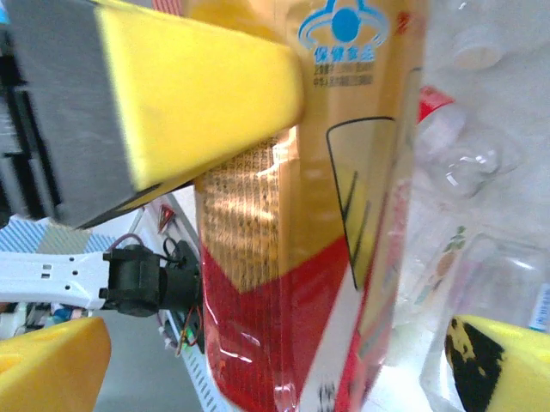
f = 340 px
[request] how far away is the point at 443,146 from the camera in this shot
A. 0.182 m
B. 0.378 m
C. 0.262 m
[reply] C
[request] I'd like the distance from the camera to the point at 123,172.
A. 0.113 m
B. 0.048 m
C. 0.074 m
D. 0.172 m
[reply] C
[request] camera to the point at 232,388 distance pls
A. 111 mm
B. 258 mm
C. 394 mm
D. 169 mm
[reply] A
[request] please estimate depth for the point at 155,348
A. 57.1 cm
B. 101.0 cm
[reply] A
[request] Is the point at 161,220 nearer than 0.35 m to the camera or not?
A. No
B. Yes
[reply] A
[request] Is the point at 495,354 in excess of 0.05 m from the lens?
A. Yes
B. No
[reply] A
